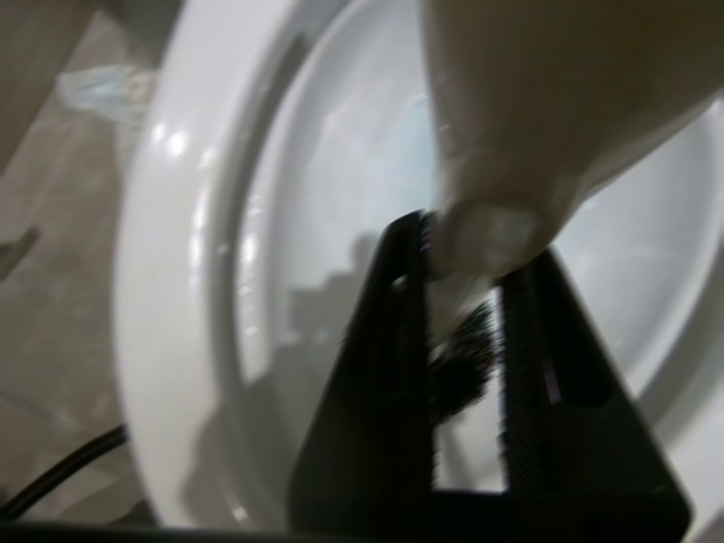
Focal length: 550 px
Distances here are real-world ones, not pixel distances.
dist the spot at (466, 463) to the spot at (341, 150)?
Approximately 221 mm.

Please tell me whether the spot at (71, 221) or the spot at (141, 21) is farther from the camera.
I think the spot at (71, 221).

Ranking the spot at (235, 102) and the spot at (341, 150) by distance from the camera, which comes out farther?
That's the spot at (341, 150).

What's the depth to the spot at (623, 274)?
Approximately 372 mm.

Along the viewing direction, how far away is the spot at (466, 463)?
It's roughly 340 mm from the lens.

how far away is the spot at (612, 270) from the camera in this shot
I'd estimate 380 mm.

